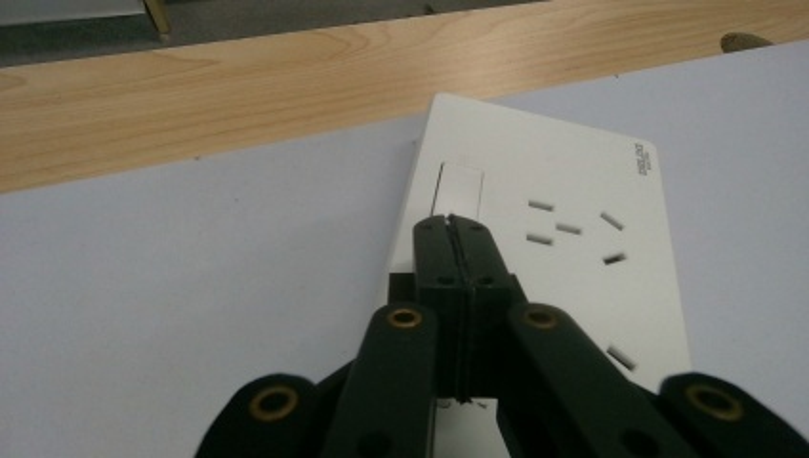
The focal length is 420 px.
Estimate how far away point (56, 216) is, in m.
0.139
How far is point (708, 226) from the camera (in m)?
0.168
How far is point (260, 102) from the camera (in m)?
0.205
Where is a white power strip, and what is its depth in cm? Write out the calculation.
Position in the image: (554, 180)
Opposite edges: (407, 199), (674, 273)
Apparent span = sqrt((674 - 407)^2 + (273 - 199)^2) = 277 px
Physical span: about 8.3 cm
Depth = focal length * physical span / apparent span = 420 * 8.3 / 277 = 12.6 cm
